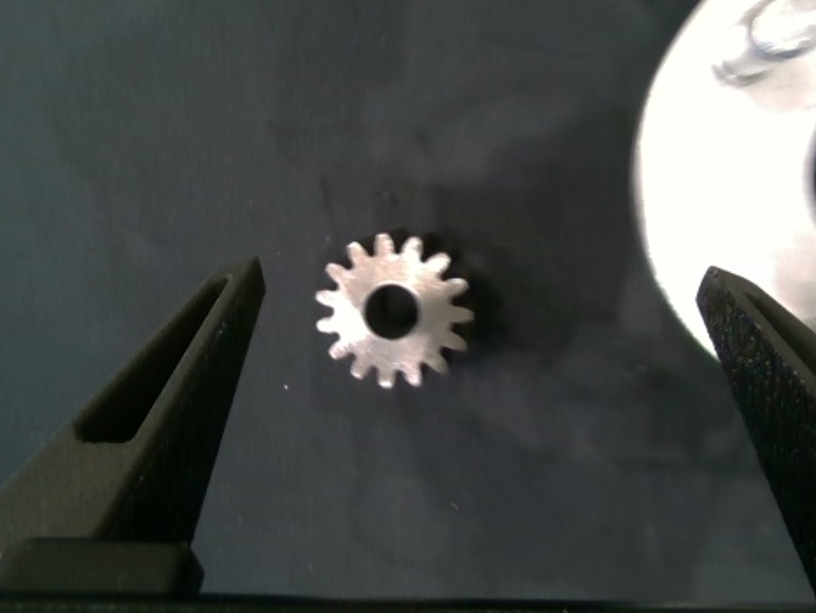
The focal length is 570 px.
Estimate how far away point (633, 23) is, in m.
0.15
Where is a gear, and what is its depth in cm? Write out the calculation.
Location: (401, 270)
Opposite edges: (389, 236), (397, 369)
Span in pixels = √((397 - 389)² + (369 - 236)²) = 133 px
Real span ≈ 3.6 cm
Depth = focal length × real span / span in pixels = 570 × 3.6 / 133 = 15.4 cm
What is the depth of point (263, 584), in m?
0.20
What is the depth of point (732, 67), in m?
0.14
